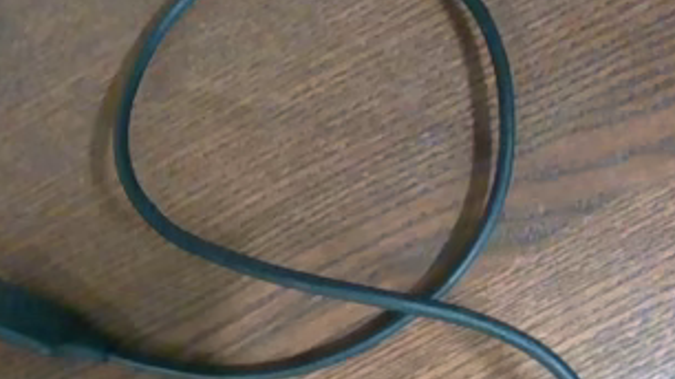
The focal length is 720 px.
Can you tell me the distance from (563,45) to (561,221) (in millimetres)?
50

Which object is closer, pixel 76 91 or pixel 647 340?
pixel 647 340

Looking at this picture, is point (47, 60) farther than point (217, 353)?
Yes

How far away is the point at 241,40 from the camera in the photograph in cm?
21.1

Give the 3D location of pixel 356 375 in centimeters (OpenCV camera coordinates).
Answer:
(0.5, 5.0, 18.7)

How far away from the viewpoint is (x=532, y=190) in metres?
0.194

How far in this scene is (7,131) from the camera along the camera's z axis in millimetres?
212

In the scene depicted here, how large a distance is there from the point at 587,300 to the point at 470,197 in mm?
41

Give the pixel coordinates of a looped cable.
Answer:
(506, 109)

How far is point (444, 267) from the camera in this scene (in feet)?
0.630

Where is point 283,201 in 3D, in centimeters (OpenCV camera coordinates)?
(-1.5, 0.4, 20.0)

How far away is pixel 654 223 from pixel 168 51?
14.4cm

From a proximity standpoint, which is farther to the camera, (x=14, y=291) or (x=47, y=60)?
(x=47, y=60)

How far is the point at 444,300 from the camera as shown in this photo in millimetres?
190

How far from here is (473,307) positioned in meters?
0.189

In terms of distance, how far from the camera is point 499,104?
7.82 inches

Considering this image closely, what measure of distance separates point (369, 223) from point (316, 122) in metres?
0.033

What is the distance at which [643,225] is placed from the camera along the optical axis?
0.622ft
